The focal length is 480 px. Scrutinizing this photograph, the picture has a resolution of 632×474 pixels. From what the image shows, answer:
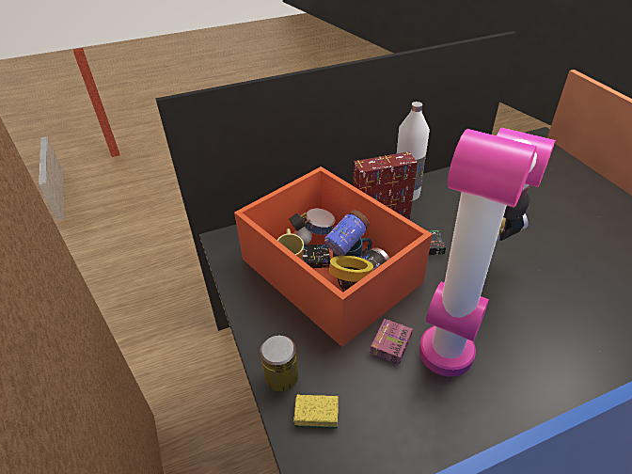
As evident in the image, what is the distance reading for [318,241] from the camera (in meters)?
1.400

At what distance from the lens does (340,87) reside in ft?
5.509

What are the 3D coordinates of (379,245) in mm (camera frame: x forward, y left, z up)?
(1327, -175, -25)

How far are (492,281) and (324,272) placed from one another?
1.456 feet

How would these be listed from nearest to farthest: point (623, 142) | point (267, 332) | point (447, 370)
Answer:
point (447, 370)
point (267, 332)
point (623, 142)

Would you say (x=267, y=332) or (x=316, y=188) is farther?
(x=316, y=188)

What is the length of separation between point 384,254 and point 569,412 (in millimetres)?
634

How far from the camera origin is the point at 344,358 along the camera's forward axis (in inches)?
43.59

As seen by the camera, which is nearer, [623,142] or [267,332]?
[267,332]

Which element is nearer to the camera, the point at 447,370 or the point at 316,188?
the point at 447,370

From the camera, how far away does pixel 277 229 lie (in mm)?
1375

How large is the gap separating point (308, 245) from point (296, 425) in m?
0.514

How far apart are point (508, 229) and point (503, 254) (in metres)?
0.241

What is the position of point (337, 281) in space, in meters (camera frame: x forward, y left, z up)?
(1.280, -0.056, -0.119)

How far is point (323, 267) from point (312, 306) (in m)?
0.190

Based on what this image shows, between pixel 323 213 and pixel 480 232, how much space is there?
2.085ft

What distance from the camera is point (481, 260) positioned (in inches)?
32.59

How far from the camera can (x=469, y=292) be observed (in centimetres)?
89.6

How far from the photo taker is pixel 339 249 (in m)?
1.154

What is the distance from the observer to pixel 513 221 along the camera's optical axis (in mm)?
1072

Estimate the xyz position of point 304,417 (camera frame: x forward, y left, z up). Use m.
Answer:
(0.975, 0.024, -0.363)

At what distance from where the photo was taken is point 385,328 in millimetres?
1130

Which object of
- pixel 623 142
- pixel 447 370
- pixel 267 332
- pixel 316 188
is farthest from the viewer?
pixel 623 142
